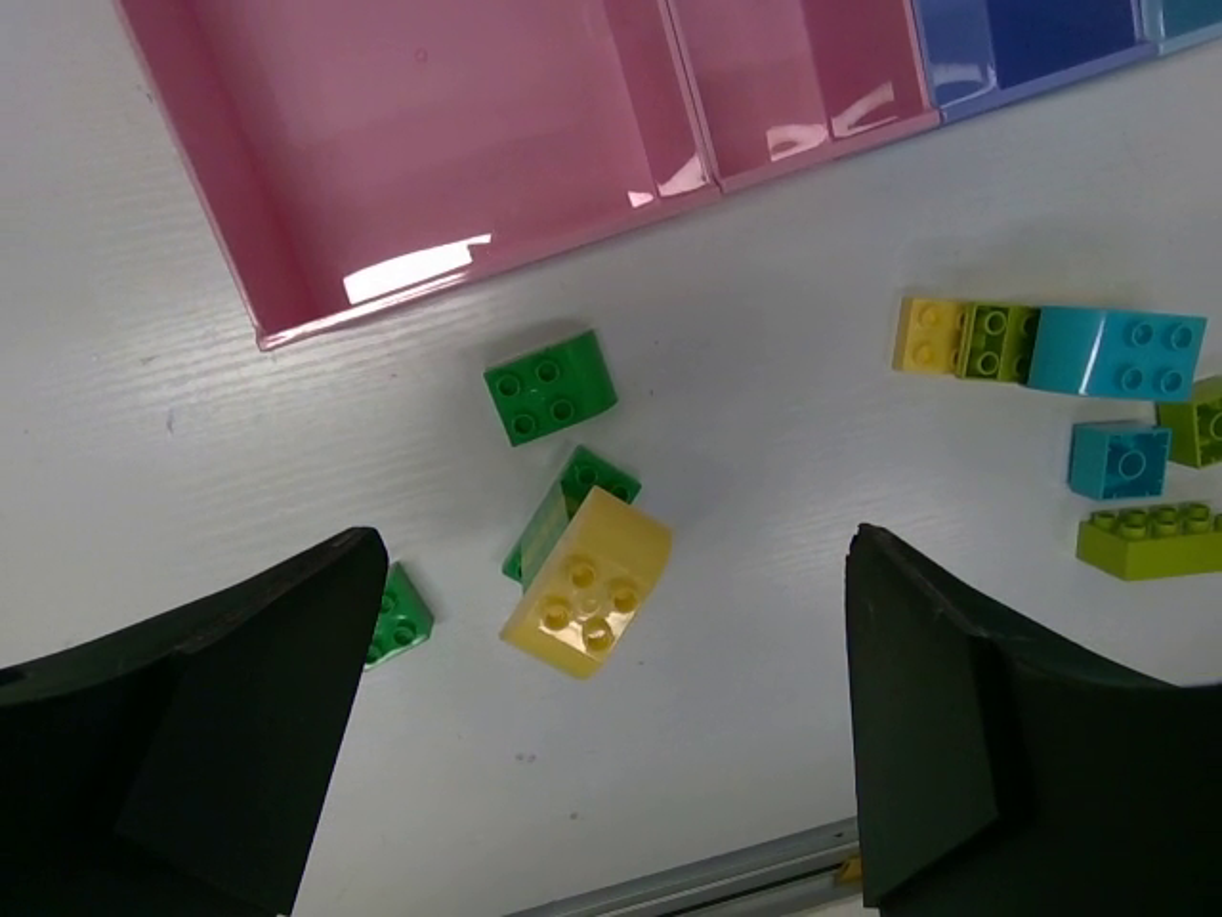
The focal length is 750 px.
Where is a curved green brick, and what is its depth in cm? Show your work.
Position in the image: (548, 390)
Edges: (496, 410), (605, 369)
Apparent size = sqrt((605 - 496)^2 + (410 - 369)^2) = 116 px
Actual size ≈ 4.8 cm
Distance from the camera = focal length * actual size / apparent size = 750 * 4.8 / 116 = 31.0 cm
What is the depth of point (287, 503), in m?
0.31
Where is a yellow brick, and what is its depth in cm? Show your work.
Position in the image: (608, 558)
Edges: (545, 661), (638, 512)
Apparent size = sqrt((638 - 545)^2 + (661 - 512)^2) = 176 px
Actual size ≈ 5.9 cm
Distance from the camera = focal length * actual size / apparent size = 750 * 5.9 / 176 = 25.1 cm
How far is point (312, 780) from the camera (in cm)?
11.8
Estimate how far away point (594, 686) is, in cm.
34.6
